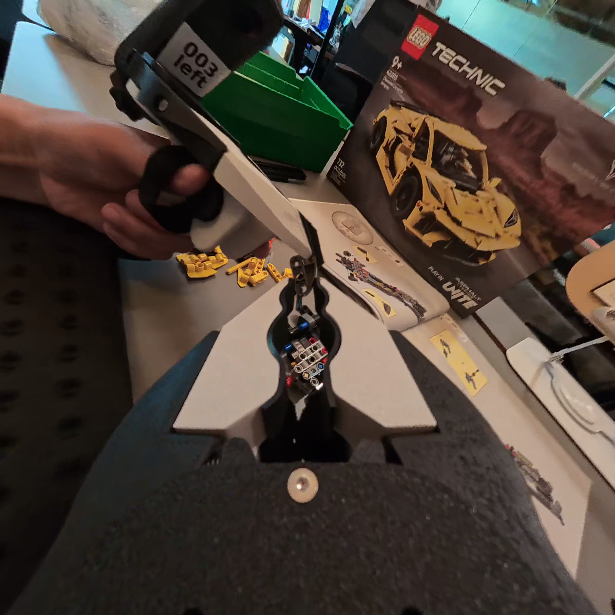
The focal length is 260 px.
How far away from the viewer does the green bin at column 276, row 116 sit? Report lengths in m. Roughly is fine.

Roughly 0.40 m.

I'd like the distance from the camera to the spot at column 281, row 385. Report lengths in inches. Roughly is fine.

Estimated at 3 in.

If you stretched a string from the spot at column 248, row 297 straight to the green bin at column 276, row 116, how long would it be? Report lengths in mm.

I get 323 mm.

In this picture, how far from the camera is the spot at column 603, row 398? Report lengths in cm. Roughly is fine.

Roughly 141 cm from the viewpoint.

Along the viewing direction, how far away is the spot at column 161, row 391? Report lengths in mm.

Looks like 73 mm.

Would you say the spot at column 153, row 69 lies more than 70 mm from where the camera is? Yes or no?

yes

